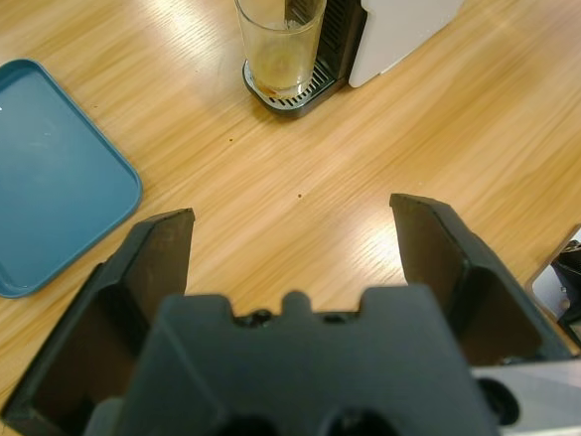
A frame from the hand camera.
Prompt: What is the distance between the camera and the spot at pixel (17, 299) (centimetres)?
Response: That's 27.3 centimetres.

Prompt: Do you have the drip grate in sight?
Response: Yes.

